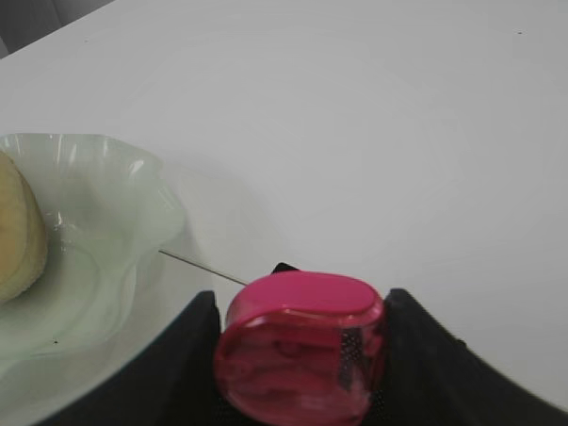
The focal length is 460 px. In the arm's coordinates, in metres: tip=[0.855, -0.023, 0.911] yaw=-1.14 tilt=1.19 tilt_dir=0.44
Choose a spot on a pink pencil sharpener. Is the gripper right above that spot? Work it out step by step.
Pink pencil sharpener: pixel (300, 355)
Going straight down, the gripper lands at: (299, 303)
Error right in the picture ≈ 0.000 m
Error up in the picture ≈ -0.019 m
Picture right, in the arm's axes = (cos(yaw), sin(yaw)) = (cos(-1.14), sin(-1.14)) = (0.418, -0.909)
Picture up, in the arm's axes = (-sin(yaw), cos(yaw)) = (0.909, 0.418)
Move = error right × picture right + error up × picture up = 0.000 × (0.418, -0.909) + (-0.019) × (0.909, 0.418) = (-0.017, -0.008) m
Goal = tip + move = (0.855, -0.023) + (-0.017, -0.008) = (0.838, -0.031) m
Distance to move = √((-0.017)² + (-0.008)²) = 0.019 m
Lined up (within 0.02 m)? 0.019 < 0.02, so yes
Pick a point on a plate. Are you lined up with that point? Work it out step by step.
Plate: pixel (105, 280)
Going straight down, the gripper lands at: (299, 303)
Error right in the picture ≈ -0.134 m
Error up in the picture ≈ 0.120 m
Picture right, in the arm's axes = (cos(yaw), sin(yaw)) = (cos(-1.14), sin(-1.14)) = (0.418, -0.909)
Picture up, in the arm's axes = (-sin(yaw), cos(yaw)) = (0.909, 0.418)
Move = error right × picture right + error up × picture up = -0.134 × (0.418, -0.909) + 0.120 × (0.909, 0.418) = (0.053, 0.172) m
Goal = tip + move = (0.855, -0.023) + (0.053, 0.172) = (0.908, 0.149) m
Distance to move = √(0.053² + 0.172²) = 0.180 m
Lined up (within 0.02 m)? 0.180 ≥ 0.02, so no
